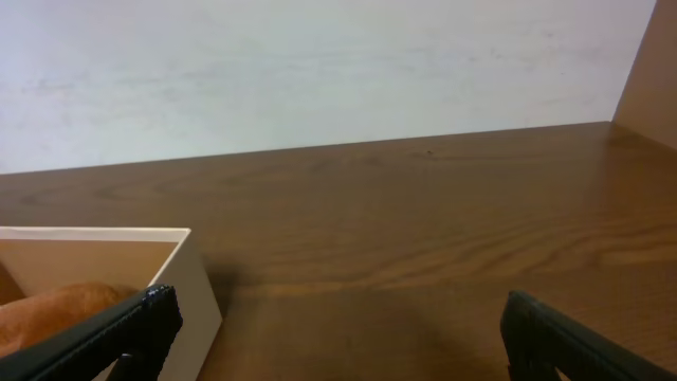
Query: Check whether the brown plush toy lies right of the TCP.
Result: no
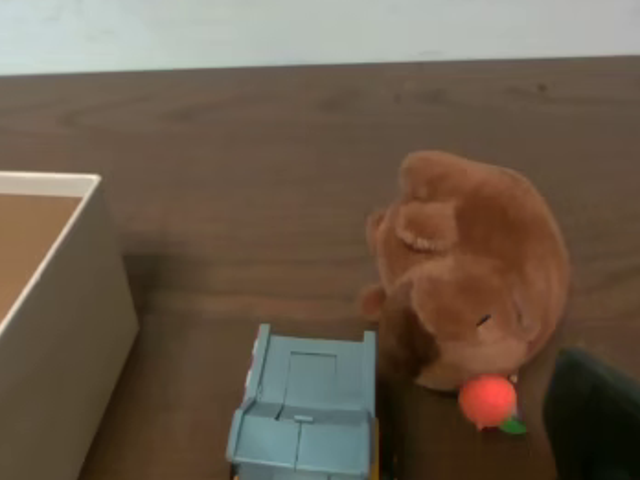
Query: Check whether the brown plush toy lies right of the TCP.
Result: yes
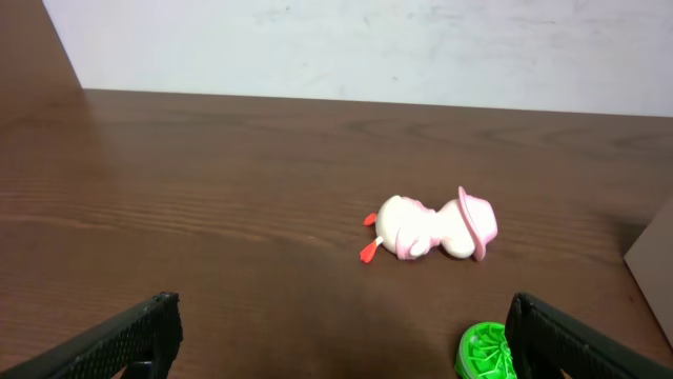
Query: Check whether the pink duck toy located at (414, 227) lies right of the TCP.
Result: yes
